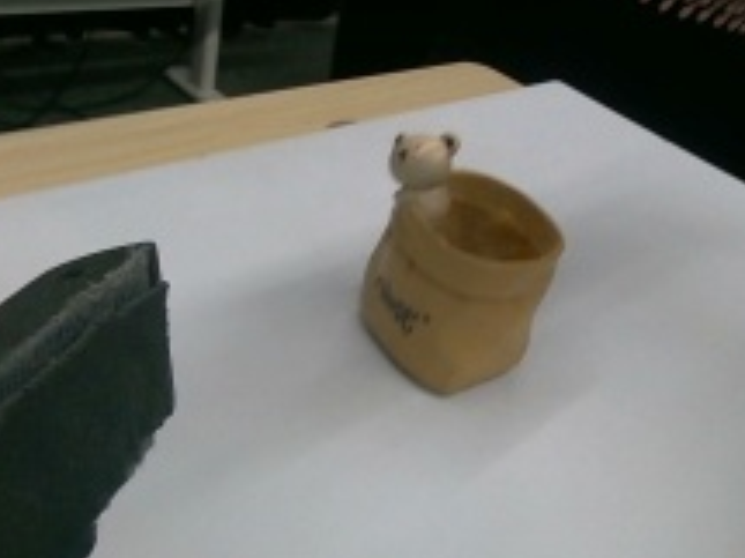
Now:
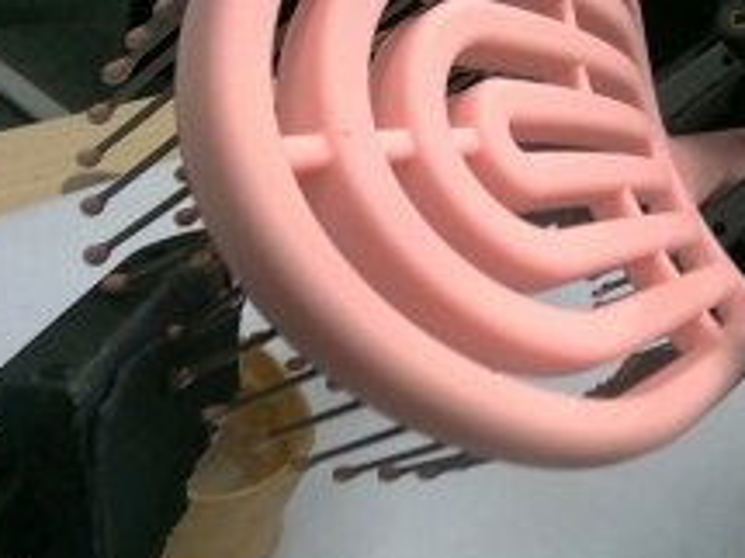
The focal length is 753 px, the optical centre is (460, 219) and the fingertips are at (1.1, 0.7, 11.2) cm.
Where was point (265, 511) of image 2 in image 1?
[524, 296]
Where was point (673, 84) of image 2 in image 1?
out of view
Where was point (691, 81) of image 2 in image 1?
out of view
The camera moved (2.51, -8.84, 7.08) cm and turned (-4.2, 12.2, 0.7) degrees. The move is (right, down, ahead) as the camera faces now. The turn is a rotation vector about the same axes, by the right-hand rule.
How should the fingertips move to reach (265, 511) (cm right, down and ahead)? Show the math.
Same point in image 1: (524, 296)
Lens distortion: small
Corrected for the turn = (524, 296) rotated by (4.2, -12.2, -0.7) degrees = (364, 241)
Parallax in y = 241 - 511 = -270 px
Pixels from centre = 241 - 219 = 22 px
Depth = (focal length * move down - pixels from centre * move ahead) / parallax = (753 * (-8.84) - 22 * 7.08) / (-270) = (-6656.52 - 155.76) / (-270) = -6812.28 / (-270) = 25.2 cm
Right of the camera = (x - centre x) * depth / focal length = (265 - 460) * 25.2 / 753 = -6.5 cm
Down from the camera = (y - centre y) * depth / focal length = (511 - 219) * 25.2 / 753 = 9.8 cm
Offset = (right, down, depth) - fingertips = (-6.5, 9.8, 25.2) - (1.1, 0.7, 11.2) = (-7.6, 9.1, 14.0) cm
Between the fingers? no
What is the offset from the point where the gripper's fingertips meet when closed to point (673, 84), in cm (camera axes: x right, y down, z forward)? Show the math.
Same point in image 1: out of view, so can't triangulate
Depth by eye ~ 17.1 cm
Right of the camera = (x - centre x) * depth / focal length = (673 - 460) * 17.1 / 753 = 4.8 cm
Down from the camera = (y - centre y) * depth / focal length = (84 - 219) * 17.1 / 753 = -3.1 cm
Offset = (right, down, depth) - fingertips = (4.8, -3.1, 17.1) - (1.1, 0.7, 11.2) = (3.7, -3.8, 5.9) cm
Between the fingers? no
